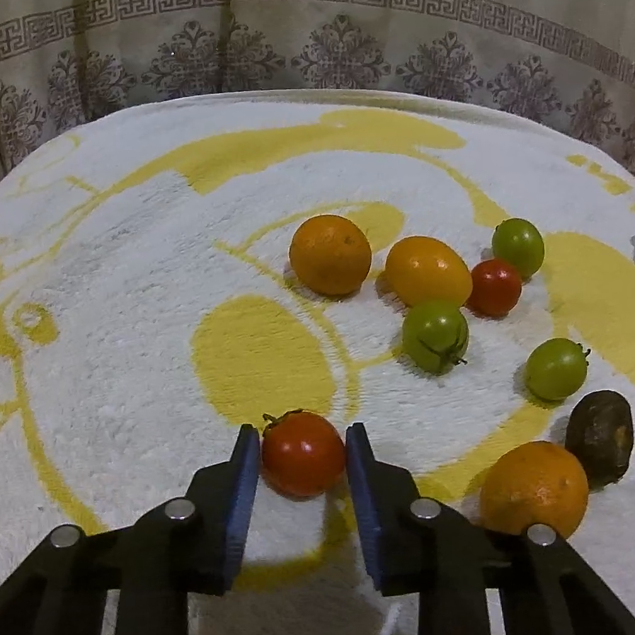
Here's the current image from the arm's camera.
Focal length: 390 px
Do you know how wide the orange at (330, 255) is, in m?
0.039 metres.
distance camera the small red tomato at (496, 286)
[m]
0.173 metres.
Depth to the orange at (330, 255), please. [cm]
17.0 centimetres.
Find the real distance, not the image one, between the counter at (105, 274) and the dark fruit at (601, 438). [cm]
24.3 centimetres.
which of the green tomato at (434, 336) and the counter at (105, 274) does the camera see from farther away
The counter.
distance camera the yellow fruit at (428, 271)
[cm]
16.5 centimetres.
